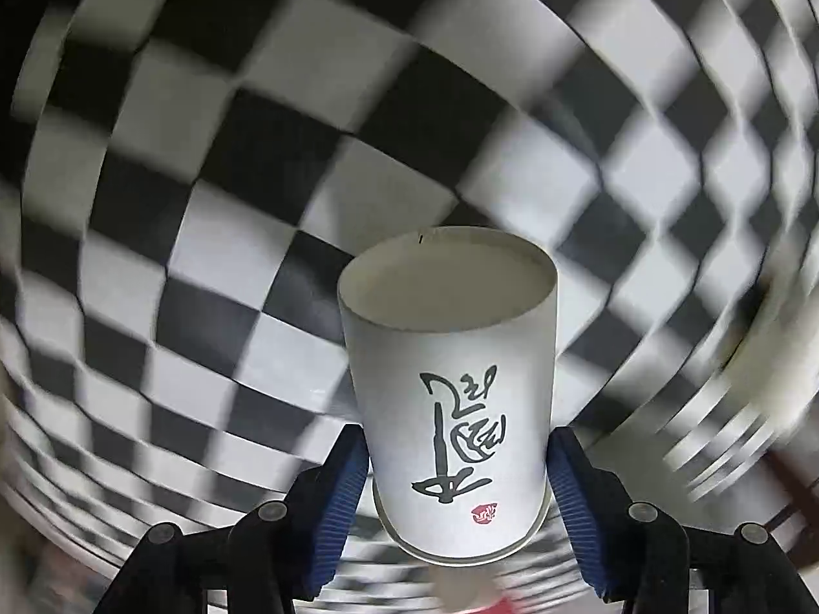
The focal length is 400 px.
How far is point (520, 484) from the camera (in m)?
0.103
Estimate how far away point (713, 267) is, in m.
0.173
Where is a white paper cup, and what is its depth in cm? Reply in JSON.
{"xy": [454, 397], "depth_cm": 8.3}
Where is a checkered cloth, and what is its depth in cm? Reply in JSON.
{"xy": [214, 165], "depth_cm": 10.5}
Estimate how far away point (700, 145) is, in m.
0.132
